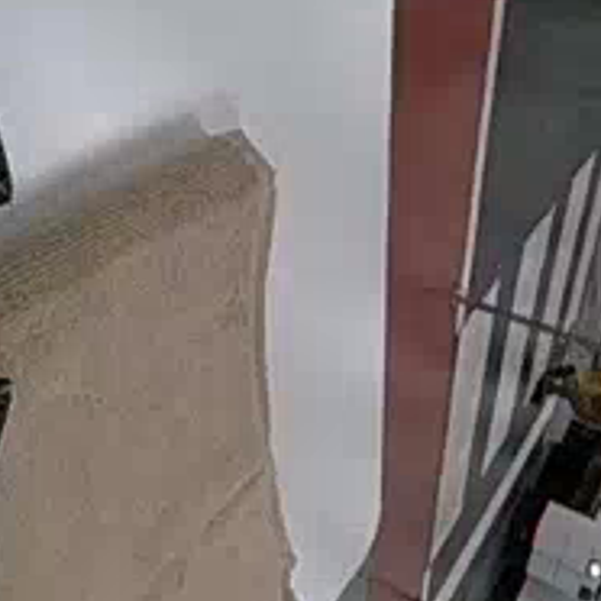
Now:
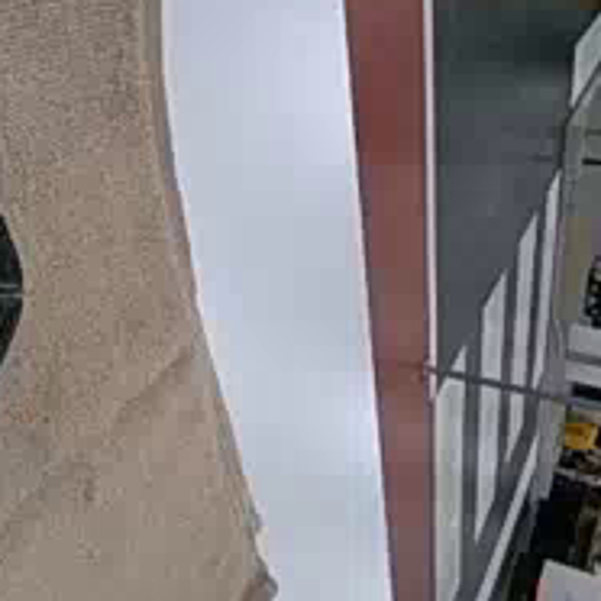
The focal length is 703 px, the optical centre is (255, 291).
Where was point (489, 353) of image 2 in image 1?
[523, 290]
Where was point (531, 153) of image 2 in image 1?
[599, 85]
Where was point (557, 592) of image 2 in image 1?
[556, 533]
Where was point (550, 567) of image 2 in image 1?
[553, 508]
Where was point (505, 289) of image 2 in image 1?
[550, 227]
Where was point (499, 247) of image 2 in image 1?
[551, 179]
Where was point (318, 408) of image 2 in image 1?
[316, 286]
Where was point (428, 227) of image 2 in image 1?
[478, 151]
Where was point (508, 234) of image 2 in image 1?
[563, 167]
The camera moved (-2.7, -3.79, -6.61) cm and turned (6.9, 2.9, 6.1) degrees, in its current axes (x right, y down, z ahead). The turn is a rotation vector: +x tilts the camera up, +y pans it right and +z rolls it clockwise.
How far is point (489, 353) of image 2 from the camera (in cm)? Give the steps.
Same point in image 1: (523, 290)
Lens distortion: small
Without the rotation = (523, 290) rotated by (-6.9, -2.9, -6.1) degrees = (487, 348)
Shift in y = 348 − 353 = -5 px, too small to triangulate
Depth ≈ 485.5 cm
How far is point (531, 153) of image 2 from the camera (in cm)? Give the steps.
Same point in image 1: (599, 85)
Lens distortion: small
Without the rotation = (599, 85) rotated by (-6.9, -2.9, -6.1) degrees = (529, 146)
Shift in y = 146 − 153 = -7 px, too small to triangulate
Depth ≈ 511.4 cm
